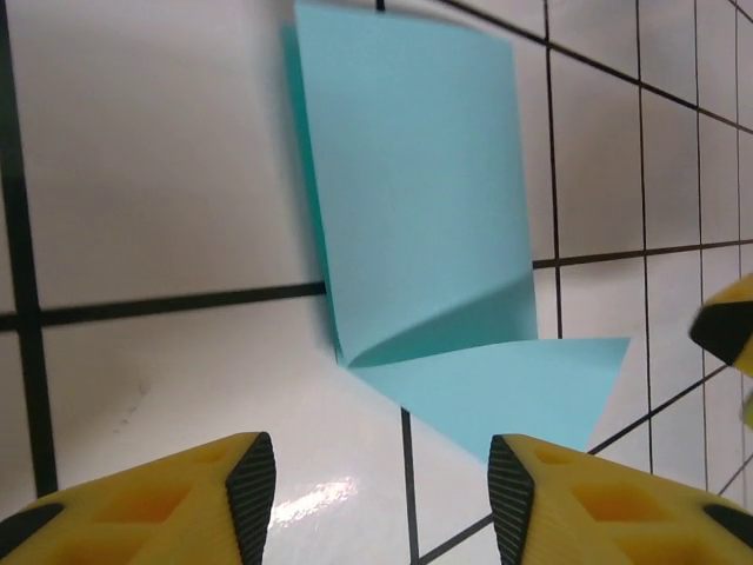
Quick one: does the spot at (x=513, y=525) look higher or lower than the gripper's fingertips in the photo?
In the photo, the spot at (x=513, y=525) appears lower than the gripper's fingertips.
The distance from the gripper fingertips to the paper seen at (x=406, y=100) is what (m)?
My estimate: 0.116 metres.
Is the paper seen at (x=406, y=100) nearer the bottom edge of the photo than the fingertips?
No.
